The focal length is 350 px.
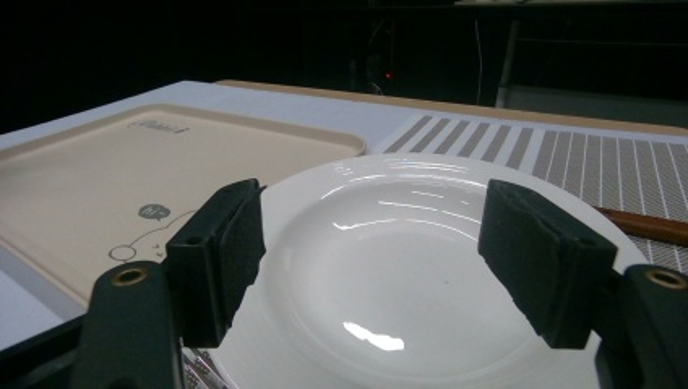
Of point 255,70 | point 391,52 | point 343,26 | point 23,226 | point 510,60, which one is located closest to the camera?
point 23,226

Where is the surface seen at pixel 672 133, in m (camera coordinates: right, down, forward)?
(0.361, -0.067, 0.385)

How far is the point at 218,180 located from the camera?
0.32 m

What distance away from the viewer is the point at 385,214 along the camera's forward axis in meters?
0.24

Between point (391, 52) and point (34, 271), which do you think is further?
point (391, 52)

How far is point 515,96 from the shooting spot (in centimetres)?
152.9

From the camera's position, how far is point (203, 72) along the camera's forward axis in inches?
40.50

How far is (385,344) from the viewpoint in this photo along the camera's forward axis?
0.16m

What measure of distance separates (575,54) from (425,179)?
4.837ft

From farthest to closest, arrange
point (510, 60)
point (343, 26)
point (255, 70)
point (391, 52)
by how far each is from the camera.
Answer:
point (391, 52)
point (343, 26)
point (510, 60)
point (255, 70)

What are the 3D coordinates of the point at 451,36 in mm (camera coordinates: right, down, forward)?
(494, -721, 1601)

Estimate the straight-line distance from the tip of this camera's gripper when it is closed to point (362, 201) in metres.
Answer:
0.13

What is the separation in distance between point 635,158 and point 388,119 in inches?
9.49

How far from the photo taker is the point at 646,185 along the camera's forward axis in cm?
26.9

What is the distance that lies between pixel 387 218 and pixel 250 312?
115 millimetres

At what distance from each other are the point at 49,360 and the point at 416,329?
142mm

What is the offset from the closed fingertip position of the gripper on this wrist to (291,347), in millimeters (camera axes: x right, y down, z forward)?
(-30, 56, 30)

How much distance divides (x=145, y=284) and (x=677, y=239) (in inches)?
11.22

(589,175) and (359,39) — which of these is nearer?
(589,175)

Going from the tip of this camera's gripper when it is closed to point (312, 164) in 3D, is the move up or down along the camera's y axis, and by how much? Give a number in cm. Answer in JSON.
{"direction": "up", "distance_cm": 3.5}

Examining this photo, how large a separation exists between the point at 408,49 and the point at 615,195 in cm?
168.7

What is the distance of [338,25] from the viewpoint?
159.8 cm

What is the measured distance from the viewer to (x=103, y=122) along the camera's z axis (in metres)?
0.47

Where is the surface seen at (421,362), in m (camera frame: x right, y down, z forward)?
(0.034, 0.074, 0.155)

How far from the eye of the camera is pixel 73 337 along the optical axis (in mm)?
64

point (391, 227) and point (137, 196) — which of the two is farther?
point (137, 196)

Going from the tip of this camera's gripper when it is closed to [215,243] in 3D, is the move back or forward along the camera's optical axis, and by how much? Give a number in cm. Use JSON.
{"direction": "back", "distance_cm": 4.2}
